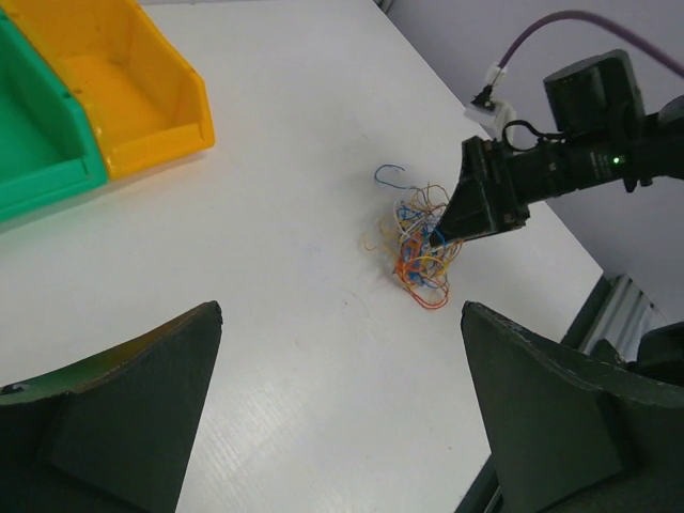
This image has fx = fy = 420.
Q: hmm, the yellow bin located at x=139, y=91... left of my hand or right?
A: left
Q: How far in the gripper's pointing direction does the yellow bin lie beyond the fingertips, in centimeters?
A: 36.6
